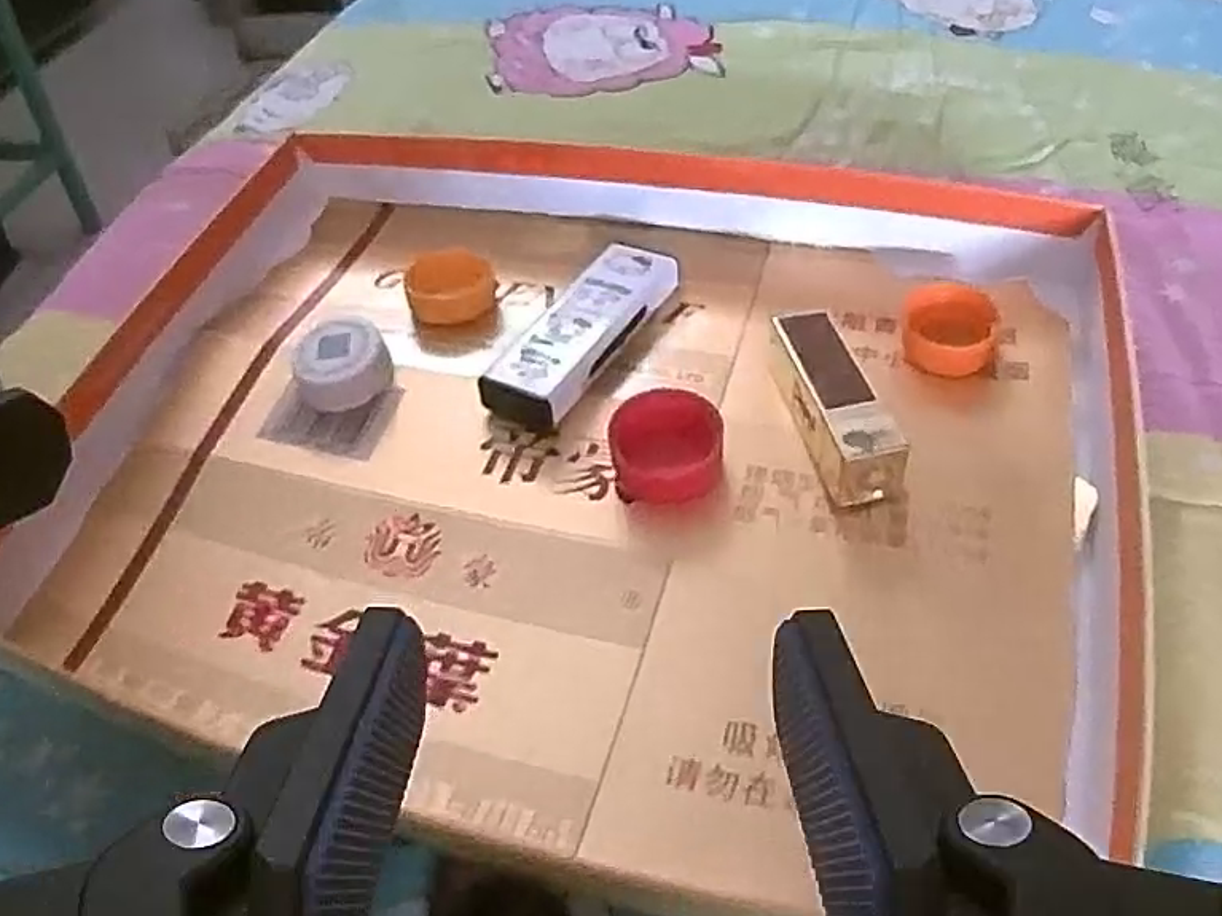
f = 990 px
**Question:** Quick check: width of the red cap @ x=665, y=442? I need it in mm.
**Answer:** about 31 millimeters

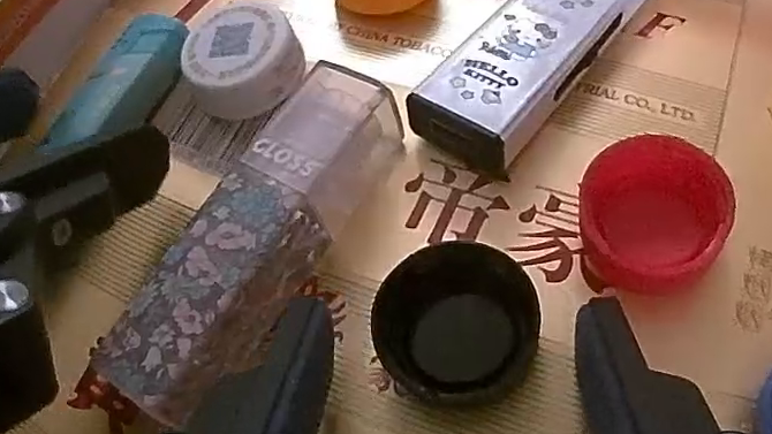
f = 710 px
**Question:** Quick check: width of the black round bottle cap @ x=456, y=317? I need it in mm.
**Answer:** about 30 millimeters

